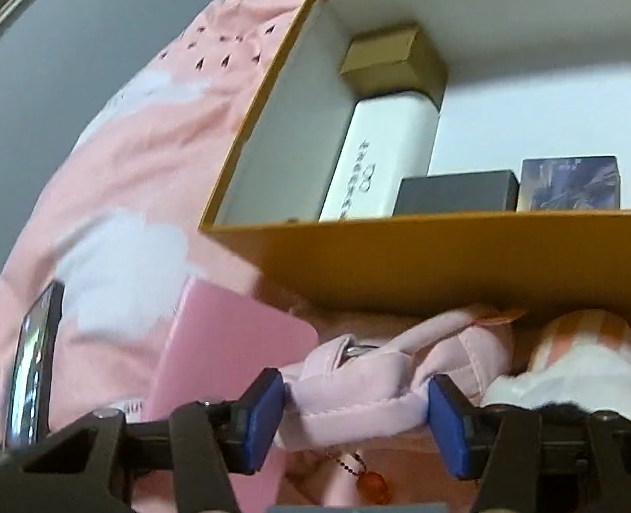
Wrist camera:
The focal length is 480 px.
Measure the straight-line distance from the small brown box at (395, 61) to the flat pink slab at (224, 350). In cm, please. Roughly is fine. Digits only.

23

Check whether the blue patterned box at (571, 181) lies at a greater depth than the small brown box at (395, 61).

No

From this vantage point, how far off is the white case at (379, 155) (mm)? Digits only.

331

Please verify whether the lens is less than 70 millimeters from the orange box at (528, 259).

No

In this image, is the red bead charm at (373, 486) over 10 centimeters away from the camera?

Yes

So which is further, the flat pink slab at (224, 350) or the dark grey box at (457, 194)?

dark grey box

